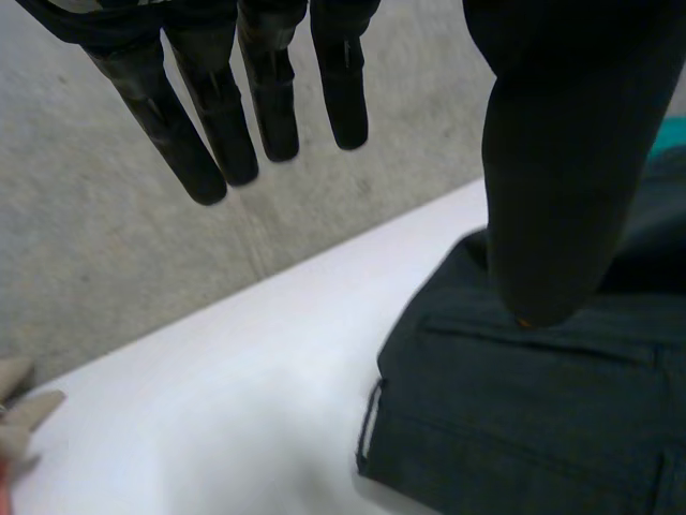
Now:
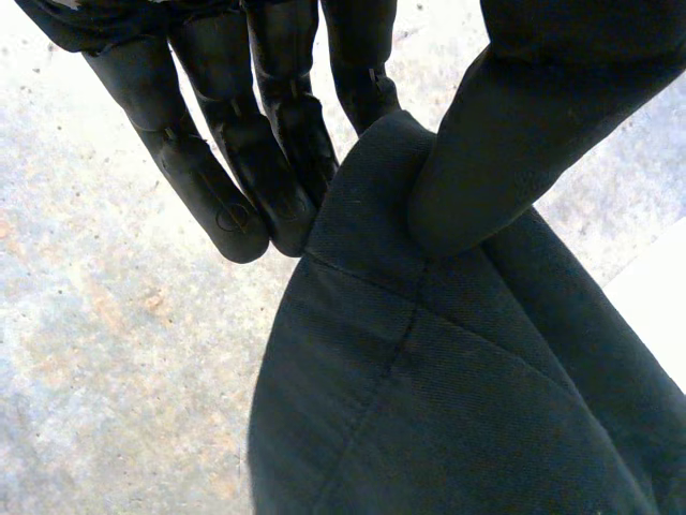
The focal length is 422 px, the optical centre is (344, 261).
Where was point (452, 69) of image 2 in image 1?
out of view
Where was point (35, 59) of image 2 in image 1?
out of view
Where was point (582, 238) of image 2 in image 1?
[444, 140]
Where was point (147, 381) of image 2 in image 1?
out of view
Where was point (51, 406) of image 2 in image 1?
out of view
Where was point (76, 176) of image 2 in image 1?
out of view
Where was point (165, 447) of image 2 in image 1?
out of view
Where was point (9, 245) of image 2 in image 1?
out of view
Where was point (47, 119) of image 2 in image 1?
out of view
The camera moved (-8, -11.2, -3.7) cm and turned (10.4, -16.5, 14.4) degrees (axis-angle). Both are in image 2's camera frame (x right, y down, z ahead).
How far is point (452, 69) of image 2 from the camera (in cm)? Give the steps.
Match in image 1: out of view, so can't triangulate
Depth by eye ≈ 73.0 cm
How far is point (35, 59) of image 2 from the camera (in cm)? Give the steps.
Match in image 1: out of view, so can't triangulate
Depth by eye ≈ 55.5 cm
